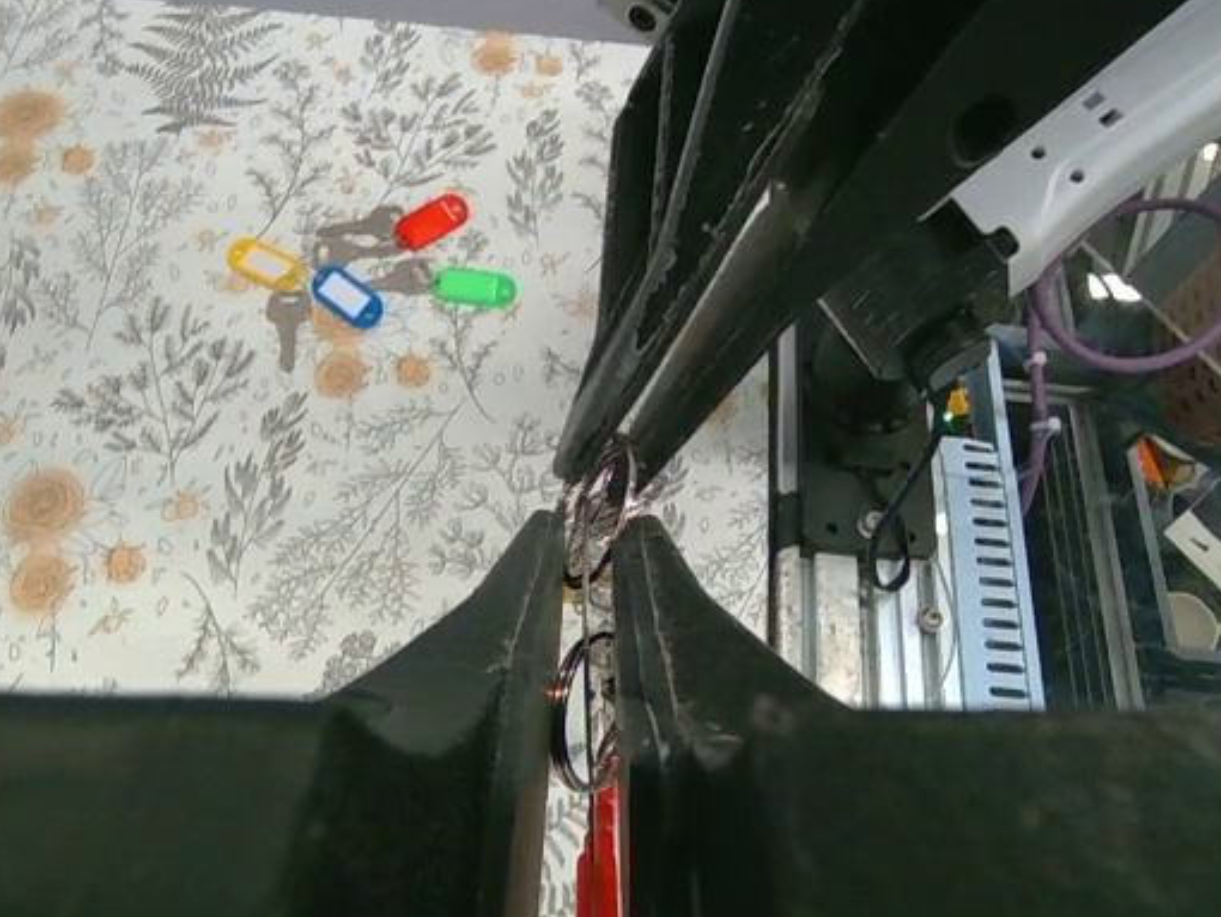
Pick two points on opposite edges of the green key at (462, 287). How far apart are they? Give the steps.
Real span ≈ 4.7 cm
Edge pixels: (434, 287), (515, 287)
Apparent span = 515 - 434 = 81 px
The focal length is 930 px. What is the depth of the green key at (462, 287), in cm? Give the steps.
Distance = focal length · real span / apparent span = 930 · 4.7 / 81 = 54.0 cm
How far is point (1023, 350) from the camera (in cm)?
54.4
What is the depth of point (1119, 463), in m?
0.709
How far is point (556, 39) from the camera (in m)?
0.649
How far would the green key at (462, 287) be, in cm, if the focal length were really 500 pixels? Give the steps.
Distance = focal length · real span / apparent span = 500 · 4.7 / 81 = 29.0 cm
